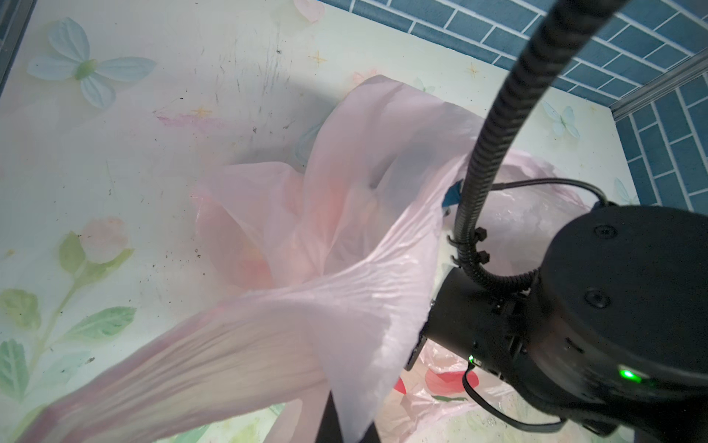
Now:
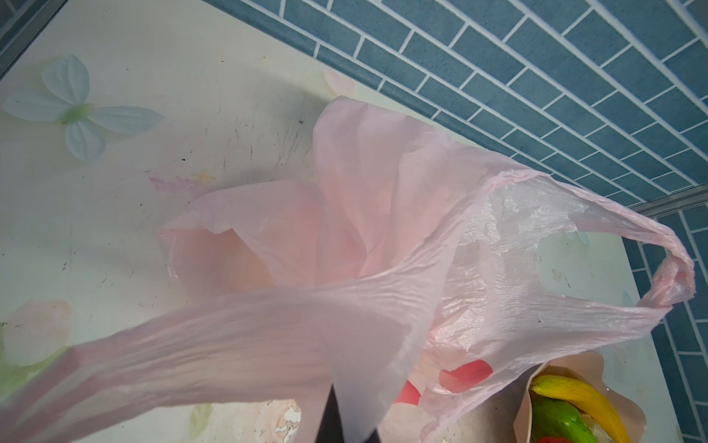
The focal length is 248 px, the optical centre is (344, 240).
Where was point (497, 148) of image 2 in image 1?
[479, 54]
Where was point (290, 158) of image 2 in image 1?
[274, 87]
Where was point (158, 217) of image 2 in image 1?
[172, 148]
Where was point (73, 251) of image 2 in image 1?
[113, 180]
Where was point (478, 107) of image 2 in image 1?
[452, 10]
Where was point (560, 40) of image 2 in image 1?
out of view
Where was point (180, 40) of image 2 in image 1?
out of view
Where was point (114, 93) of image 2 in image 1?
[110, 47]
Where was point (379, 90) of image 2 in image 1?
[352, 10]
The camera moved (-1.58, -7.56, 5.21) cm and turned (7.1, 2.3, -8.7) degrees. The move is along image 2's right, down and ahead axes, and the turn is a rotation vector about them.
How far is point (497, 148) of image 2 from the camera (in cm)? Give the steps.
Same point in image 1: (479, 54)
Lens distortion: small, but non-square pixels can throw off triangulation
Depth: about 55.0 cm
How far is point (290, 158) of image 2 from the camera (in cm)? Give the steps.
Same point in image 1: (274, 87)
Lens distortion: small, but non-square pixels can throw off triangulation
Depth: about 32.9 cm
